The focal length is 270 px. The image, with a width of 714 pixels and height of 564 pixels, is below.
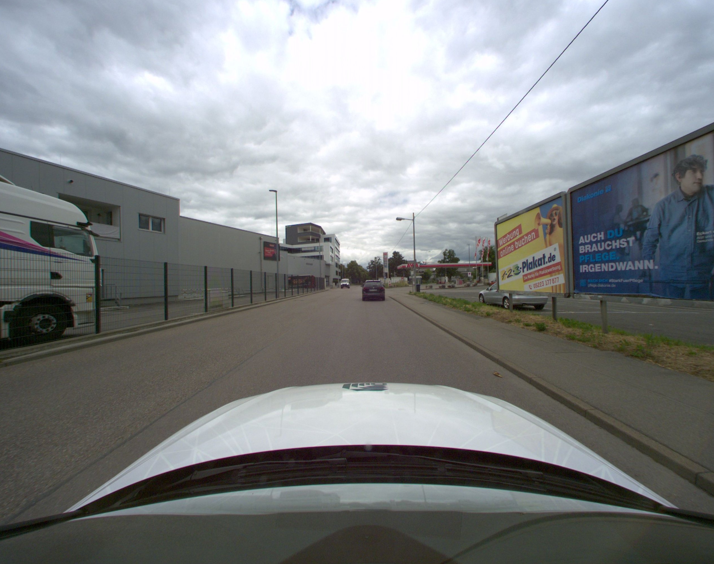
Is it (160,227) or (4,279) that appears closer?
(4,279)

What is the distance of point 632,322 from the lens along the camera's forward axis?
8523 mm

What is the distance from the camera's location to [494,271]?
1111cm

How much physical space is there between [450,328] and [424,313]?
3.71 metres

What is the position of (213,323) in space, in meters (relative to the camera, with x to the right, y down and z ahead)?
(-5.48, 1.58, 10.51)

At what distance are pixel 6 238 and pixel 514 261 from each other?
13.7 metres

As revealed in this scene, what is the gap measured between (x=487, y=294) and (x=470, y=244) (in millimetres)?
42754

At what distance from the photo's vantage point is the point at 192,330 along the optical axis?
360 inches

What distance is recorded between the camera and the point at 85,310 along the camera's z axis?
302 inches

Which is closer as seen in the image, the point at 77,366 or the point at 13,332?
the point at 77,366

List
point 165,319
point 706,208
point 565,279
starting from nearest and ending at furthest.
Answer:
point 706,208
point 565,279
point 165,319

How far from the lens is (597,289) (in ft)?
20.1

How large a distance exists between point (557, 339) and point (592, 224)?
108 inches

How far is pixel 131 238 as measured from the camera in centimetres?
2231

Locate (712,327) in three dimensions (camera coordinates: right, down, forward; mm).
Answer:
(9938, 1273, 7472)

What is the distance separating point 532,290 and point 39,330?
13.3 meters

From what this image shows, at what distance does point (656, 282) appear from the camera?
486 centimetres

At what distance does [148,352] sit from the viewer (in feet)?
20.2

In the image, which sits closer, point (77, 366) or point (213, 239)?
point (77, 366)

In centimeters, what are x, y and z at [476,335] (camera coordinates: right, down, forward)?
(310, 137, 703)

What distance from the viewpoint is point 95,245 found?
8.07 meters

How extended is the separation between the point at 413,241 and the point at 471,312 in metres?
16.3

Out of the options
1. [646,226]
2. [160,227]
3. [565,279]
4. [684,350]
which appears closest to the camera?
[684,350]
